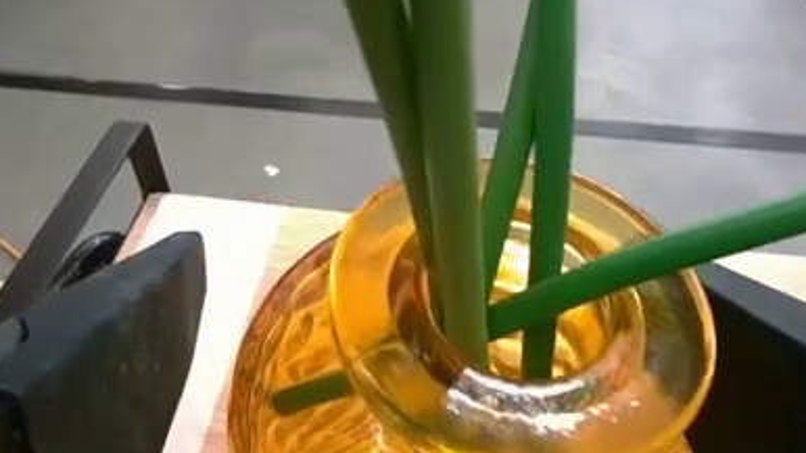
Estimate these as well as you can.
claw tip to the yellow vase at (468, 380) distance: 28 millimeters
